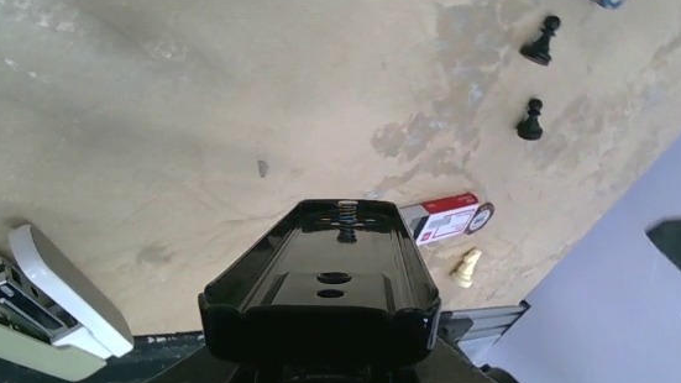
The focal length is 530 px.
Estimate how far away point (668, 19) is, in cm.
48.5
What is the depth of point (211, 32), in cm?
22.8
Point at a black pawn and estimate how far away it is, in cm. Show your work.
Position in the image: (535, 51)
Opposite edges: (532, 60), (554, 16)
Size in the image = √((554 − 532)² + (60 − 16)²) = 49 px
Real size ≈ 3.4 cm
Distance from the camera = focal length × real size / size in the image = 530 × 3.4 / 49 = 36.8 cm
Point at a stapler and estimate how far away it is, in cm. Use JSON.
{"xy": [22, 308], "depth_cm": 23.9}
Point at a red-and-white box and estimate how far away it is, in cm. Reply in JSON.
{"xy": [438, 219], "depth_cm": 44.9}
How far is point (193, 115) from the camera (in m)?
0.250
